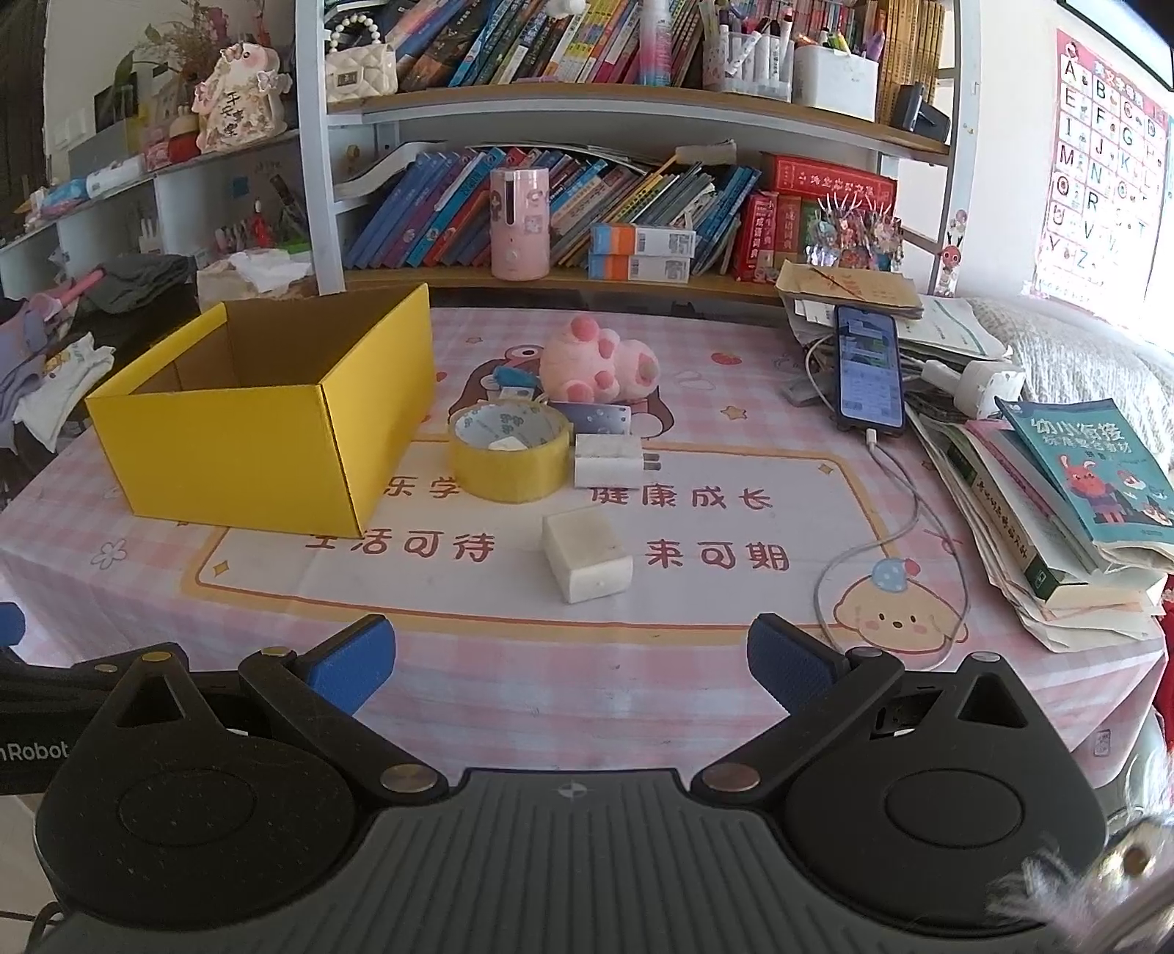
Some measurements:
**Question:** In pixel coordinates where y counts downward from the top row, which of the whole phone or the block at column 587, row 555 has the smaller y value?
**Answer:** the whole phone

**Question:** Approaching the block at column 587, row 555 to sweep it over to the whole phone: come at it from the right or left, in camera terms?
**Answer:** left

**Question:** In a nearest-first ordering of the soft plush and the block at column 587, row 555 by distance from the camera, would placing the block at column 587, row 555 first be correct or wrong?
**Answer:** correct

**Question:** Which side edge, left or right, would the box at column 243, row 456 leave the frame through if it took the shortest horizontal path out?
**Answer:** left

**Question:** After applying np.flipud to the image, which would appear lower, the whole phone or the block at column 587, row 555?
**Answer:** the whole phone

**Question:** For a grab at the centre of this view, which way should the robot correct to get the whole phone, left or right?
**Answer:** right

